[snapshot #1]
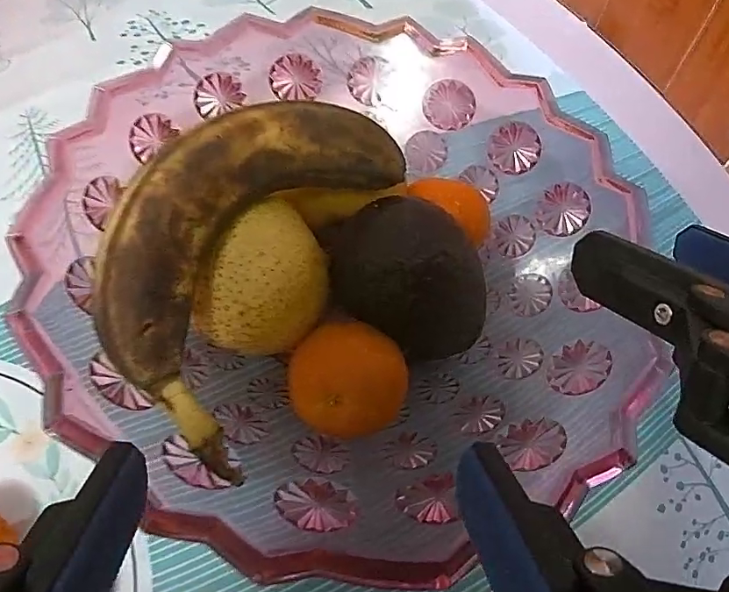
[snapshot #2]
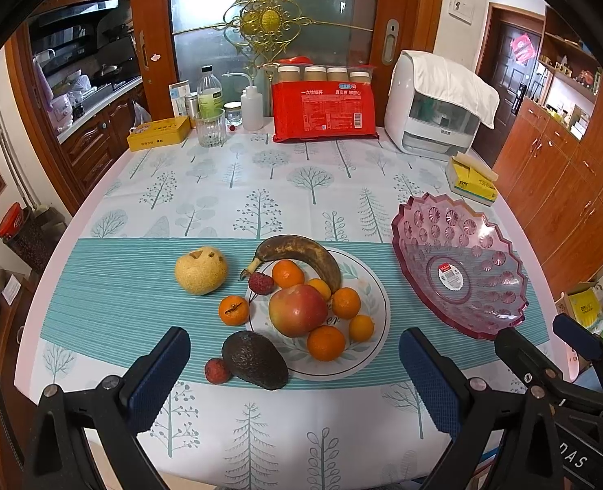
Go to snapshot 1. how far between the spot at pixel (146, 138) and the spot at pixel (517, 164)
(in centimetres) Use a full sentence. Measured in 3D, the distance from the spot at pixel (146, 138) to the spot at pixel (517, 164) is 18.8 cm.
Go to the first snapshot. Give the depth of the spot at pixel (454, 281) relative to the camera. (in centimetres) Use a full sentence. The camera is separated from the spot at pixel (454, 281) by 20.3 cm.
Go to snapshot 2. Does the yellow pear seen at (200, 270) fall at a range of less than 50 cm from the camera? yes
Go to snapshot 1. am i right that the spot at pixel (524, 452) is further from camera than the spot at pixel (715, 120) no
